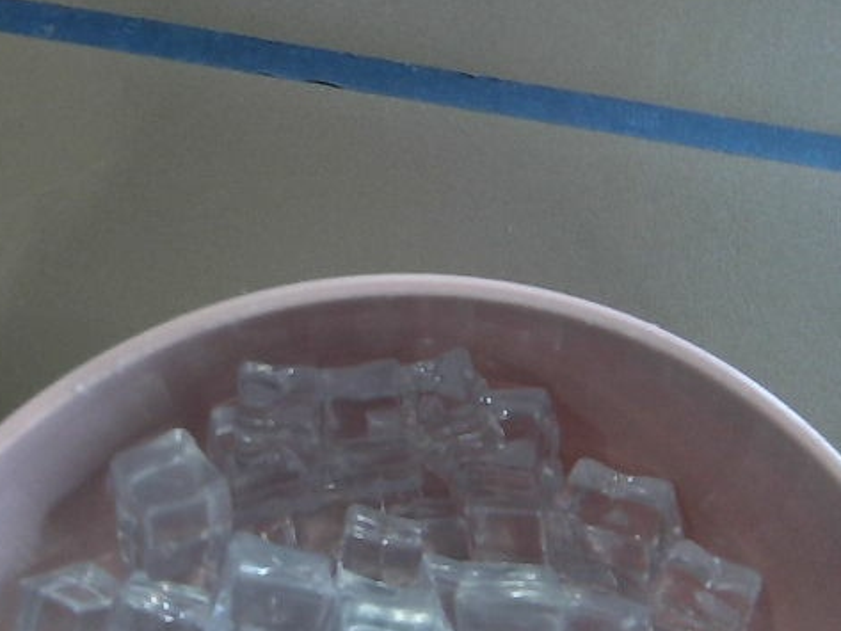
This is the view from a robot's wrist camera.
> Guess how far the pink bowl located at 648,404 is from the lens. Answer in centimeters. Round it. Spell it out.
sixteen centimetres
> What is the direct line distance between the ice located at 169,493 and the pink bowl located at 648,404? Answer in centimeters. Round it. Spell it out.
ten centimetres
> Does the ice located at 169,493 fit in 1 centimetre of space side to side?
nope
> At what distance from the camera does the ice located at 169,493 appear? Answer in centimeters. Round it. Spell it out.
eighteen centimetres
